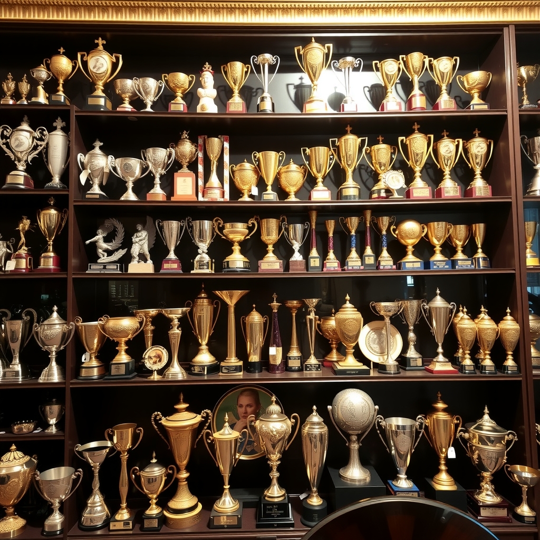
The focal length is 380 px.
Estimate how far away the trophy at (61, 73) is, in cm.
217.0
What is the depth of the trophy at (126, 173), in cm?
214.5
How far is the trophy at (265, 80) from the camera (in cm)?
221.7
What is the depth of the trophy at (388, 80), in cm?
223.0
